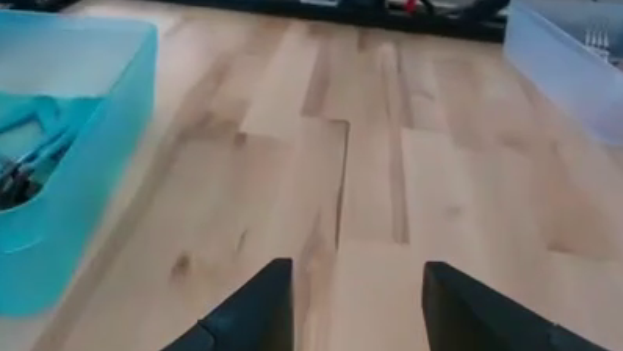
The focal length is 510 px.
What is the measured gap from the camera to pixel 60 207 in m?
0.233

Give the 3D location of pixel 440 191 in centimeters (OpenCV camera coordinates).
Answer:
(9.1, 1.2, 35.9)

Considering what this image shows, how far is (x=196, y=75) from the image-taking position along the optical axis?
0.488 m

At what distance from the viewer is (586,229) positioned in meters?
0.336

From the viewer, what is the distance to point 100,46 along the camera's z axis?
40.0cm

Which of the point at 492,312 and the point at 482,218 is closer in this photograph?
the point at 492,312

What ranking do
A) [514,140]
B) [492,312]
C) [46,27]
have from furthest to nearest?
1. [514,140]
2. [46,27]
3. [492,312]

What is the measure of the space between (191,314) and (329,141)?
0.648ft

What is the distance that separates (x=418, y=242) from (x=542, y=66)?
12.86 inches

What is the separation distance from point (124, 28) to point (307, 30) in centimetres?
28.7

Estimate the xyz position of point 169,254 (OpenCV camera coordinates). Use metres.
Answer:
(-0.079, 0.044, 0.283)

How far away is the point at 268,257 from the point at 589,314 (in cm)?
17.9

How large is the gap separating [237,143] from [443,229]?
16.7 centimetres

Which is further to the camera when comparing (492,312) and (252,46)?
(252,46)

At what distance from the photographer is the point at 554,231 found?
0.333m

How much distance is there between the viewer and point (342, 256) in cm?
29.4

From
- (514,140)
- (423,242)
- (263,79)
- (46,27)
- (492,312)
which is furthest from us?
(263,79)

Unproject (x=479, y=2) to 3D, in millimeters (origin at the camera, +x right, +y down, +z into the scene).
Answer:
(217, -222, 658)

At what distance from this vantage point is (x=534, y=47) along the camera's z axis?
1.812ft

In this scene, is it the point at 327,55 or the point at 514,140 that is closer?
the point at 514,140

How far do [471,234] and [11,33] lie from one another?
0.374m

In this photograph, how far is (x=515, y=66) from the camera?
591 mm

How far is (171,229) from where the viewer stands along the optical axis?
301 millimetres
